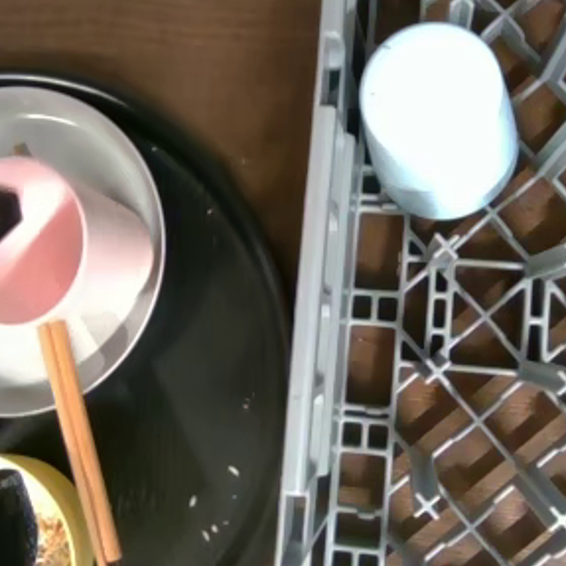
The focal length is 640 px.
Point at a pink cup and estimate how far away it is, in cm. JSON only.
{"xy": [73, 253], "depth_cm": 30.7}
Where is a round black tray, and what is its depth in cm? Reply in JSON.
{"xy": [188, 409], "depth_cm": 36.1}
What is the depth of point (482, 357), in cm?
33.8
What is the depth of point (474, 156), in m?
0.270
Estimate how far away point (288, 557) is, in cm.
25.5
